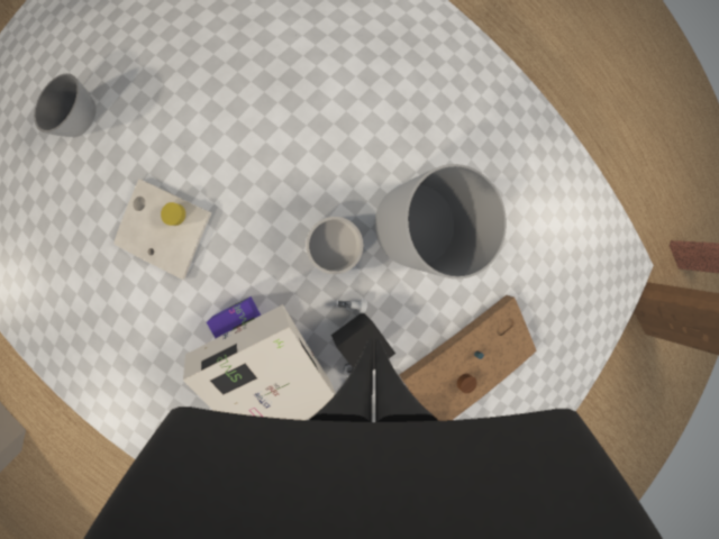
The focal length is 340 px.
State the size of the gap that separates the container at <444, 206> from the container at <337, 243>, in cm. Approximately 2 centimetres
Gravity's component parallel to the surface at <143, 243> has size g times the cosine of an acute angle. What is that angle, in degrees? Approximately 89°
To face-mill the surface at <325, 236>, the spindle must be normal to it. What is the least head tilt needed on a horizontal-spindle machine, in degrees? Approximately 90°
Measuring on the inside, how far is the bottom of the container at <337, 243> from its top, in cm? Approximately 2 centimetres
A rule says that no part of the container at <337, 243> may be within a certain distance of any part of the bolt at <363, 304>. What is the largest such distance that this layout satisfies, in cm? Approximately 3 centimetres
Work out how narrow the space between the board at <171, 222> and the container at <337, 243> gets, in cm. Approximately 11 centimetres
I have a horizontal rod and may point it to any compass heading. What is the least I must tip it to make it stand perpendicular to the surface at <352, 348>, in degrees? Approximately 90°
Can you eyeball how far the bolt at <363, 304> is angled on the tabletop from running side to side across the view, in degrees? Approximately 7°
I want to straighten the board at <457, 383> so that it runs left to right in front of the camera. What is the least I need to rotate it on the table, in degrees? Approximately 32°
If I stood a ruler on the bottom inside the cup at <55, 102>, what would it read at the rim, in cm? Approximately 5 centimetres
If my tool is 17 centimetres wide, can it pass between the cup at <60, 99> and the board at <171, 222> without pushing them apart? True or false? False
